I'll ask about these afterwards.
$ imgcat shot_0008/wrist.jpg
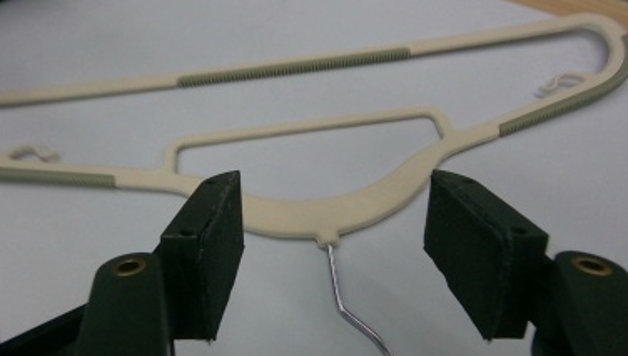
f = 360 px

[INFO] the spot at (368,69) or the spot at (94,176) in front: The spot at (94,176)
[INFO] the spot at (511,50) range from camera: 239mm
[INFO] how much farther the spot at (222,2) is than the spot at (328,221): 123mm
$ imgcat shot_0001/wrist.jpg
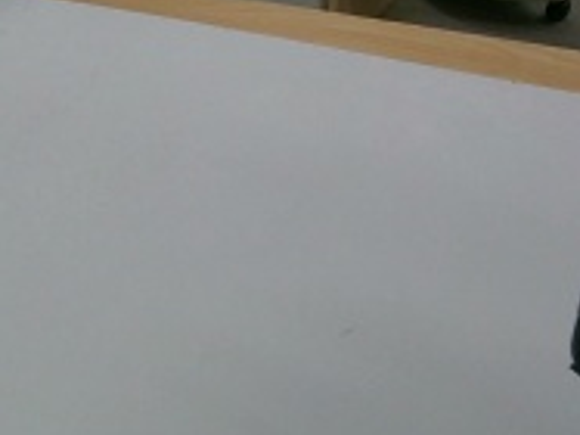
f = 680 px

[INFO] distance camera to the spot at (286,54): 450mm
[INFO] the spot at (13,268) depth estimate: 298mm
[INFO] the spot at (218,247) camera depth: 308mm
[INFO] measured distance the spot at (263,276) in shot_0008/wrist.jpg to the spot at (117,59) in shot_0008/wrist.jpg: 193mm
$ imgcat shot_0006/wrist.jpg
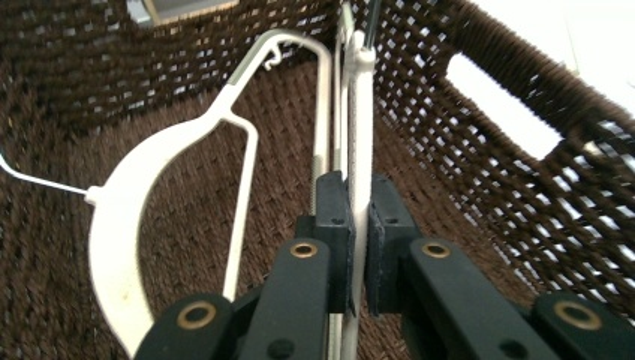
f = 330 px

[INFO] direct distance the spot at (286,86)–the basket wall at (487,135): 178mm
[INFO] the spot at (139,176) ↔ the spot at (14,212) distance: 70mm
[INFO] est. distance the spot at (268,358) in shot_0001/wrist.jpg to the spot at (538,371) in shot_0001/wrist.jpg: 97mm
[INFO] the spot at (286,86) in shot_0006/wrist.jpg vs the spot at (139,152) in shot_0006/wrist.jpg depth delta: 137mm
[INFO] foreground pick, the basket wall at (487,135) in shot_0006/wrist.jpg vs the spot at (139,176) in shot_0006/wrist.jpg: The spot at (139,176) in shot_0006/wrist.jpg
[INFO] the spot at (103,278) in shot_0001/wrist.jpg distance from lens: 293mm
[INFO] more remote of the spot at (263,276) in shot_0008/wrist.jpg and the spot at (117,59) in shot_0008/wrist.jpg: The spot at (117,59) in shot_0008/wrist.jpg
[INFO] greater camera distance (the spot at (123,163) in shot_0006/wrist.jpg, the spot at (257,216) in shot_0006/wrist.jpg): The spot at (257,216) in shot_0006/wrist.jpg
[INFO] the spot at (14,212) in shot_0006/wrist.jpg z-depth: 164mm
